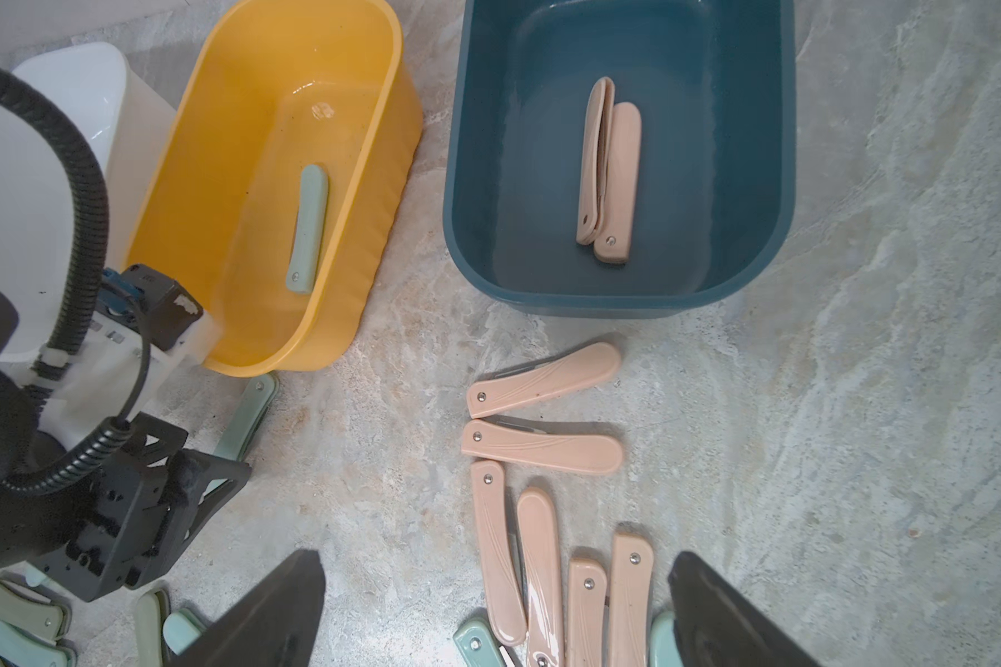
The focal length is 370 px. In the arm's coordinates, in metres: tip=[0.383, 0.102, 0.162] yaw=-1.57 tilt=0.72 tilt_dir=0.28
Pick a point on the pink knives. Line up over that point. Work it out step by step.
Pink knives: at (542, 450)
Going straight down, the gripper lands at: (549, 493)
Error right in the image ≈ -0.003 m
Error up in the image ≈ 0.024 m
Image right, in the arm's axes = (cos(yaw), sin(yaw)) = (cos(-1.57), sin(-1.57)) = (0.001, -1.000)
Image up, in the arm's axes = (-sin(yaw), cos(yaw)) = (1.000, 0.001)
Move = error right · image right + error up · image up = -0.003 · (0.001, -1.000) + 0.024 · (1.000, 0.001) = (0.024, 0.003) m
Goal = tip + move = (0.383, 0.102) + (0.024, 0.003) = (0.407, 0.105) m
Length of the move = √(0.024² + 0.003²) = 0.024 m
Lined up before the move (within 0.02 m)? 0.024 ≥ 0.02, so no
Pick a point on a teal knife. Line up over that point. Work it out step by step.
Teal knife: at (249, 411)
Going straight down, the gripper lands at: (549, 493)
Error right in the image ≈ -0.232 m
Error up in the image ≈ 0.049 m
Image right, in the arm's axes = (cos(yaw), sin(yaw)) = (cos(-1.57), sin(-1.57)) = (0.001, -1.000)
Image up, in the arm's axes = (-sin(yaw), cos(yaw)) = (1.000, 0.001)
Move = error right · image right + error up · image up = -0.232 · (0.001, -1.000) + 0.049 · (1.000, 0.001) = (0.049, 0.232) m
Goal = tip + move = (0.383, 0.102) + (0.049, 0.232) = (0.432, 0.334) m
Length of the move = √(0.049² + 0.232²) = 0.237 m
Lined up before the move (within 0.02 m)? 0.237 ≥ 0.02, so no
